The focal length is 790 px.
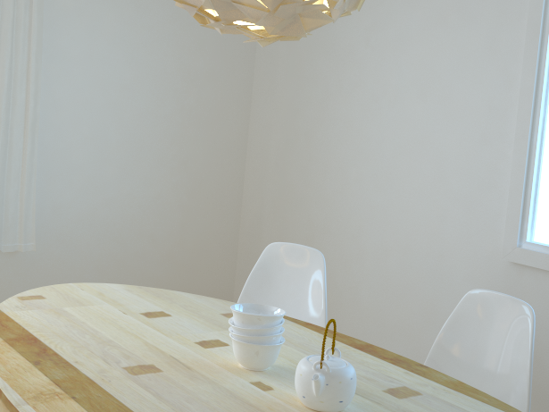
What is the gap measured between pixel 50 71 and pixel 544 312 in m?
2.58

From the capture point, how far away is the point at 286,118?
4534mm

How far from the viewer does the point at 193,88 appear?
14.8ft

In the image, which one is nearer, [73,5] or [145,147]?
[73,5]

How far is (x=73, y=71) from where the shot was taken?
404cm

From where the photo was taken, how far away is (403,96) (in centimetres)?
385

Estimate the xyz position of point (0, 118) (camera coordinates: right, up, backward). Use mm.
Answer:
(-1335, 424, -3745)

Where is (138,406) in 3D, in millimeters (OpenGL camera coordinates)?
(-309, -454, -1815)

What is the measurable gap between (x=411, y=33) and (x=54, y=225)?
81.4 inches

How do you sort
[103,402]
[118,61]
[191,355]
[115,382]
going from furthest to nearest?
[118,61]
[191,355]
[115,382]
[103,402]

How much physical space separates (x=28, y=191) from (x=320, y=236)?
1558mm

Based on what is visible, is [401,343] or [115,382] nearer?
[115,382]

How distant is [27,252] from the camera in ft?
13.3

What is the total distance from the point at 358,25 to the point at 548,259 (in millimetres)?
1567

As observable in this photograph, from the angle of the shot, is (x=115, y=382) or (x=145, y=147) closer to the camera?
(x=115, y=382)

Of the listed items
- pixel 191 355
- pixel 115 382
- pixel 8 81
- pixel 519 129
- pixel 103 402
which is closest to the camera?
pixel 103 402

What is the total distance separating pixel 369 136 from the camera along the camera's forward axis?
403 centimetres

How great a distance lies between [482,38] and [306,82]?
1162 mm

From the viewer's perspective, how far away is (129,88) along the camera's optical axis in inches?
168

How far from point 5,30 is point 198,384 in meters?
2.42

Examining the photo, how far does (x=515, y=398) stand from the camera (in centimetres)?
253

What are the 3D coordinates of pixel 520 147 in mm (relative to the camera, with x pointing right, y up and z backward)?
(1003, 244, -3308)

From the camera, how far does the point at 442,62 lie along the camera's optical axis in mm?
3673
